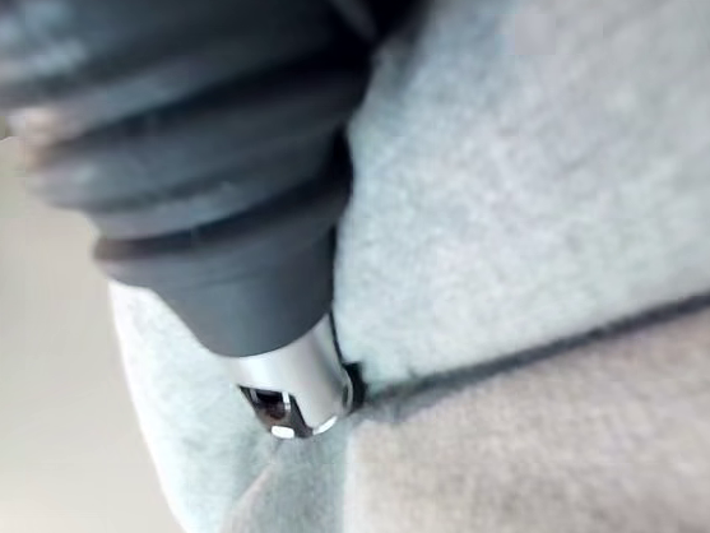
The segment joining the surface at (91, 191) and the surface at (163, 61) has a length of 2.4 centimetres.
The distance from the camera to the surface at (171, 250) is 6.0 centimetres.
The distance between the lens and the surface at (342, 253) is 7.3 centimetres.
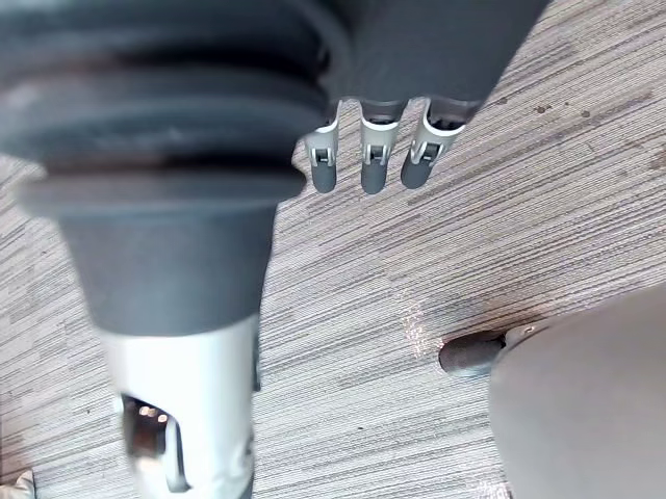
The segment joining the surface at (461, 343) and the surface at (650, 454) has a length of 36.3 centimetres.
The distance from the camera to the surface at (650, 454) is 12.8 centimetres.
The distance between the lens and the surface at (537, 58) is 49.5 centimetres.
